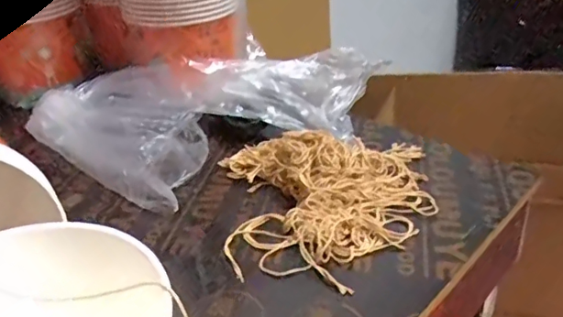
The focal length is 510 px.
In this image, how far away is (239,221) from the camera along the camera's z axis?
531 mm

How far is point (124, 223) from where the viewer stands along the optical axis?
1.761 feet

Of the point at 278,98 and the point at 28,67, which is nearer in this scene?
the point at 278,98

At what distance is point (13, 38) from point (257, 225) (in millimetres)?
520

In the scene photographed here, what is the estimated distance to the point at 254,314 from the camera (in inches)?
16.34

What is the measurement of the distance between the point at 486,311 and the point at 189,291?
40.3 cm

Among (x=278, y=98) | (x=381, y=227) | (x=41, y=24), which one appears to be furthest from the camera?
(x=41, y=24)

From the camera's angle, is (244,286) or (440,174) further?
(440,174)

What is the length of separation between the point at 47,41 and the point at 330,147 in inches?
19.35

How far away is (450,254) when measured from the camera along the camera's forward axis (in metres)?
0.46

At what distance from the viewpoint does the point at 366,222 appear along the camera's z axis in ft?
1.61

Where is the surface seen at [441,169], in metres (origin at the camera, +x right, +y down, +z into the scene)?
(0.180, 0.013, 0.575)

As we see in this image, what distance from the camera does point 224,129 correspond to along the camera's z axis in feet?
2.33

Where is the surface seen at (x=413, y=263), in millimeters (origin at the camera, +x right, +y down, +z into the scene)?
(116, 93, 454)

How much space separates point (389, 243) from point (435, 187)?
4.11 inches

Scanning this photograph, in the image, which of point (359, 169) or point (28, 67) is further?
point (28, 67)

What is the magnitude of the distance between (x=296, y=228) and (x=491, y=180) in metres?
0.22

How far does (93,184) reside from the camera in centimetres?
59.6

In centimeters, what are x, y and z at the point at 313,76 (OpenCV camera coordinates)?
(4.3, -11.3, 70.5)

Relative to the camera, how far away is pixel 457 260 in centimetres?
45.5

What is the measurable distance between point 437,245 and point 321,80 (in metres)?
0.32

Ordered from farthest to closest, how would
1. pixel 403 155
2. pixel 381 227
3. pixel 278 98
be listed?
1. pixel 278 98
2. pixel 403 155
3. pixel 381 227

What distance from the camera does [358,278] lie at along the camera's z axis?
17.52 inches
